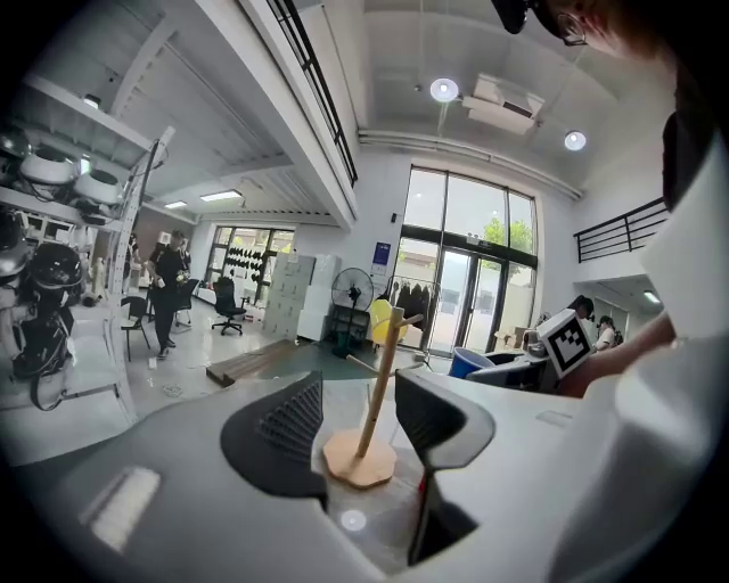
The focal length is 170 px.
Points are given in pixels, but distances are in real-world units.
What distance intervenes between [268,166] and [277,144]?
32.7 centimetres

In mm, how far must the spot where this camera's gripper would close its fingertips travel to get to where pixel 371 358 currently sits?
2971

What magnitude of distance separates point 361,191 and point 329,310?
9.074ft

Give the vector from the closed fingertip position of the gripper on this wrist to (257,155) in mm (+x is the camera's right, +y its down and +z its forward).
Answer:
(-1406, -1887, 1720)

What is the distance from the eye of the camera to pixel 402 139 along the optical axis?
3.291m

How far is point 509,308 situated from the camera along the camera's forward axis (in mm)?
3210

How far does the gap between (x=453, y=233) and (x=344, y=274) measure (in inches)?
103.89

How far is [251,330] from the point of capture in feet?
10.836

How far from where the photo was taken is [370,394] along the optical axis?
55.0cm

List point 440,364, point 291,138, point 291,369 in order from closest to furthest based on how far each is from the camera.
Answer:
1. point 291,138
2. point 291,369
3. point 440,364

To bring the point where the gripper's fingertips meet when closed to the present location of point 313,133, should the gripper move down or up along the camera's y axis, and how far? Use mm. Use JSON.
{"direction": "up", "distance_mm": 1731}

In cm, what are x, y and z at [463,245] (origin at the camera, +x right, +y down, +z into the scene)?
(235.8, -94.7, 348.3)

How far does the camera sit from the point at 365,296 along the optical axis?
11.507 feet

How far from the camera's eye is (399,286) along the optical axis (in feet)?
11.074

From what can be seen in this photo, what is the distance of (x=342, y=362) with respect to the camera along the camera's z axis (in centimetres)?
249.2

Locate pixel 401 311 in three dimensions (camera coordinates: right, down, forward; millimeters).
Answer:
(72, 41, 282)

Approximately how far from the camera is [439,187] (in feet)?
11.993

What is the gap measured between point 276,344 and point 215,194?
293.0 centimetres

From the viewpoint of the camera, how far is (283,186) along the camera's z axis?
2666 millimetres

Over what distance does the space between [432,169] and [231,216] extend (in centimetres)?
565.4

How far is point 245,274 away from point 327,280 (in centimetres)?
274.8

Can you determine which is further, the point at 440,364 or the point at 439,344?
the point at 439,344

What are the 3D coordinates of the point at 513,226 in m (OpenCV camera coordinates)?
(3.813, -1.513, 3.265)

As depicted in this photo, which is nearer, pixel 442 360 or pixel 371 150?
pixel 442 360

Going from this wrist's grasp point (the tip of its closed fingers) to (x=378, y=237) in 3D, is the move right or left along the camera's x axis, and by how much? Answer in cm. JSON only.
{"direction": "right", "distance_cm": 41.7}

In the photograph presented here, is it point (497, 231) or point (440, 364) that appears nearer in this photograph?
point (440, 364)

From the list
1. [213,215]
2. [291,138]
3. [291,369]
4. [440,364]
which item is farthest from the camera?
[213,215]
